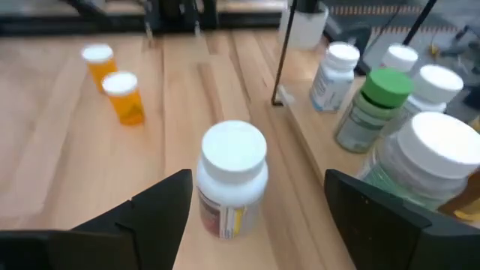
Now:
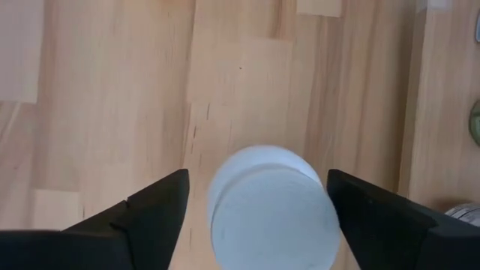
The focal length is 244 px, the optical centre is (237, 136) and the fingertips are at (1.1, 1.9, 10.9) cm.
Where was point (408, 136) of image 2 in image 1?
[310, 157]
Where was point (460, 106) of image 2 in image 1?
[327, 134]
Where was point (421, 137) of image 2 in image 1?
[316, 153]
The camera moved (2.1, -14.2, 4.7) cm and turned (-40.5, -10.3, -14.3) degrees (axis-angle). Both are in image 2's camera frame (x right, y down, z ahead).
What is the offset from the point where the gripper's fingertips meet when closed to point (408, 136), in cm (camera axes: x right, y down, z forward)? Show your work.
Match in image 1: (310, 157)
Lens distortion: small
Without the rotation = (310, 157) rotated by (40.5, 10.3, 14.3) degrees = (399, -11)
Disparity in y = -11 - 136 = -147 px
Pixels from centre = -11 - 136 = -147 px
Depth = (focal length * move down - pixels from centre * move ahead) / disparity = (244 * (-14.2) - (-147) * 4.7) / (-147) = (-3464.8 - (-690.9)) / (-147) = -2773.9 / (-147) = 18.9 cm
Right of the camera = (x - centre x) * depth / focal length = (408 - 237) * 18.9 / 244 = 13.2 cm
Down from the camera = (y - centre y) * depth / focal length = (136 - 136) * 18.9 / 244 = 0.0 cm
Offset = (right, down, depth) - fingertips = (13.2, 0.0, 18.9) - (1.1, 1.9, 10.9) = (12.1, -1.9, 8.0) cm
Between the fingers? no
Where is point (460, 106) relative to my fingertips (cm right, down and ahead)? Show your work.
Match in image 1: (327, 134)
Lens distortion: small
Without the rotation = (327, 134) rotated by (40.5, 10.3, 14.3) degrees = (442, -41)
Disparity in y = -41 - 106 = -147 px
Pixels from centre = -41 - 136 = -177 px
Depth = (focal length * move down - pixels from centre * move ahead) / disparity = (244 * (-14.2) - (-177) * 4.7) / (-147) = (-3464.8 - (-831.9)) / (-147) = -2632.9 / (-147) = 17.9 cm
Right of the camera: about 16.6 cm
Down from the camera: about -2.3 cm
Offset = (right, down, depth) - fingertips = (16.6, -2.3, 17.9) - (1.1, 1.9, 10.9) = (15.5, -4.2, 7.0) cm
Between the fingers? no
